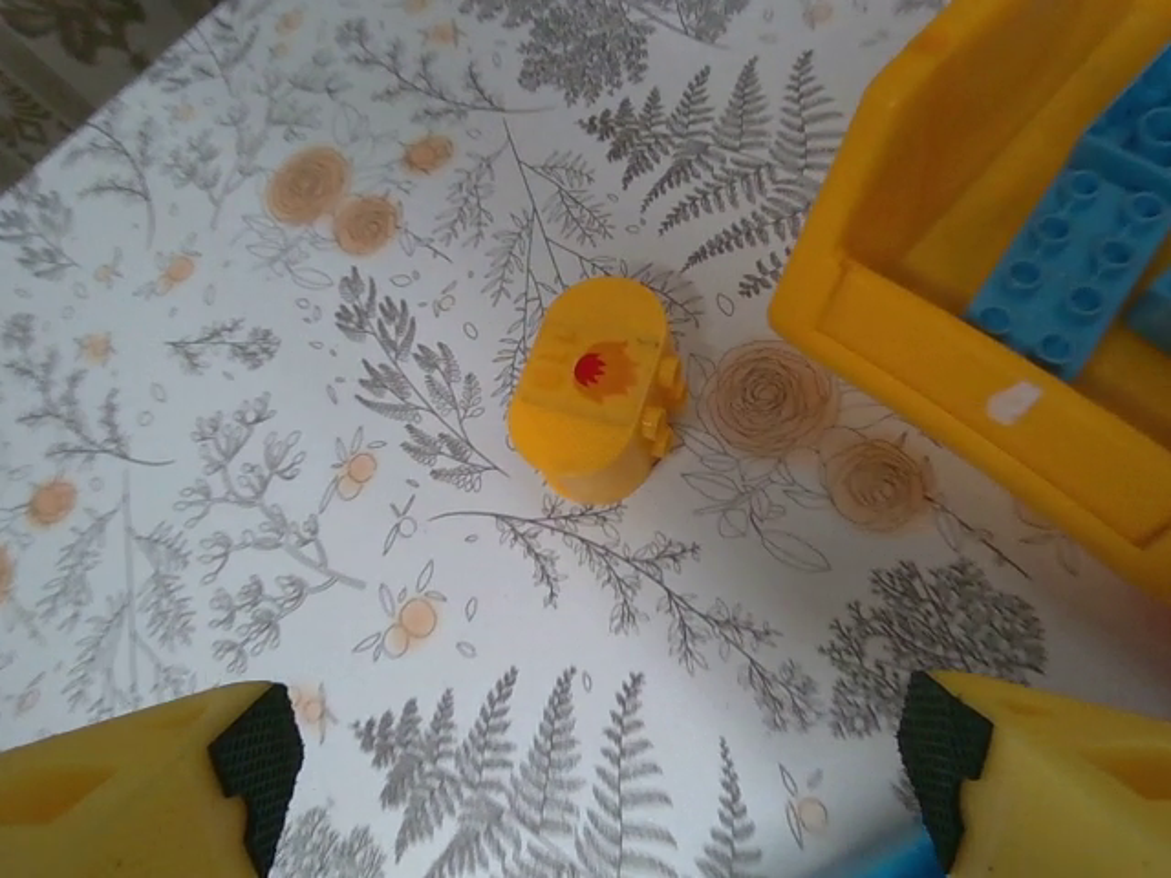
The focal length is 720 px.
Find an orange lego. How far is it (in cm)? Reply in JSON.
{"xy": [599, 388], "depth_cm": 20.2}
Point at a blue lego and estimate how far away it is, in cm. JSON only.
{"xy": [1051, 300], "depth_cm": 18.9}
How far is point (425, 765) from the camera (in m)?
0.209
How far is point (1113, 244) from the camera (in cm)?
18.8
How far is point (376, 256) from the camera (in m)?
0.281
